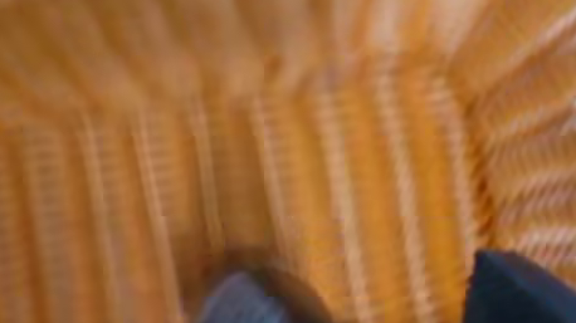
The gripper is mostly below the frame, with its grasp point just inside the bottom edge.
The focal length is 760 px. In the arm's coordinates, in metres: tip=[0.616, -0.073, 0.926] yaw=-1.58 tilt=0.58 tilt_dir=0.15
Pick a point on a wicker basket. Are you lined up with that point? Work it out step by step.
Wicker basket: pixel (184, 130)
Going straight down, the gripper lands at: (238, 281)
Offset right in the image ≈ -0.020 m
Offset up in the image ≈ 0.057 m
Image right, in the arm's axes = (cos(yaw), sin(yaw)) = (cos(-1.58), sin(-1.58)) = (-0.009, -1.000)
Image up, in the arm's axes = (-sin(yaw), cos(yaw)) = (1.000, -0.009)
Move = offset right * image right + offset up * image up = -0.020 * (-0.009, -1.000) + 0.057 * (1.000, -0.009) = (0.057, 0.019) m
Goal = tip + move = (0.616, -0.073) + (0.057, 0.019) = (0.673, -0.054) m
Length of the move = sqrt(0.057^2 + 0.019^2) = 0.060 m
Lined up (within 0.02 m)? 0.060 >= 0.02, so no
